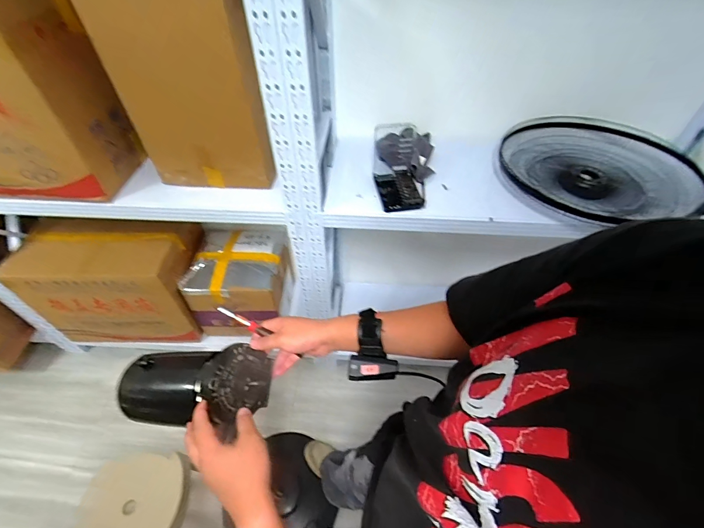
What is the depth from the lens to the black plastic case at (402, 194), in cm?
97.7
